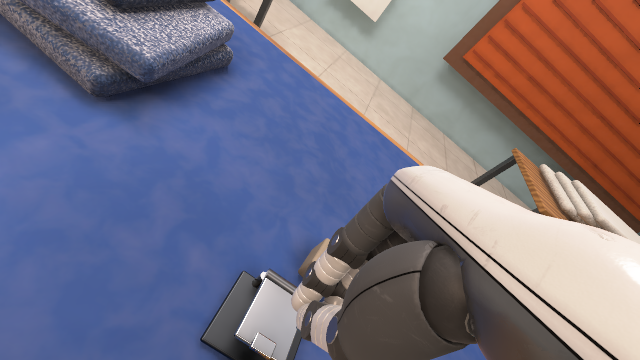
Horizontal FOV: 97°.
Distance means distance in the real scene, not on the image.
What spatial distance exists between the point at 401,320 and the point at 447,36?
4032 mm

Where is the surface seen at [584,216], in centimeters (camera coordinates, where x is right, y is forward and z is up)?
(183.5, 197.6, -25.3)

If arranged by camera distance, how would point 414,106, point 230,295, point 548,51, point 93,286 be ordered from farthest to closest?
1. point 414,106
2. point 548,51
3. point 230,295
4. point 93,286

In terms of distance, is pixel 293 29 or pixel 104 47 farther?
pixel 293 29

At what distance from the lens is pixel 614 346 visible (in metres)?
0.055

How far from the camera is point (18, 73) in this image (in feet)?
1.293

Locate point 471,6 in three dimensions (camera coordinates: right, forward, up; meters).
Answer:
(1.689, 3.175, 1.935)

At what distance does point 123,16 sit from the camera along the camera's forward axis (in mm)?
444

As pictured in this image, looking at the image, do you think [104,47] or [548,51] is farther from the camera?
[548,51]

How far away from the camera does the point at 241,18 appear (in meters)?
0.859

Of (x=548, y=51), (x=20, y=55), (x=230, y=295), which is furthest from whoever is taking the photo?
(x=548, y=51)

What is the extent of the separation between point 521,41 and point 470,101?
831mm

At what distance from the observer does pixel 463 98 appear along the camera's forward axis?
147.15 inches

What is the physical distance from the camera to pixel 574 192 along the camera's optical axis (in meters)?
2.138

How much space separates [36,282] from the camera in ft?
0.935

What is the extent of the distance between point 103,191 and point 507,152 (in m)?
4.632

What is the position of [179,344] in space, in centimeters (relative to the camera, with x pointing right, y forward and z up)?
(-15.8, 32.0, -18.5)

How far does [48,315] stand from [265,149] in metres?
0.394

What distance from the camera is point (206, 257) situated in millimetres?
392

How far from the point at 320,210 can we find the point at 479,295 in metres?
0.495

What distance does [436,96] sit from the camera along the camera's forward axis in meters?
3.822

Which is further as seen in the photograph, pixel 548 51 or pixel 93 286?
pixel 548 51
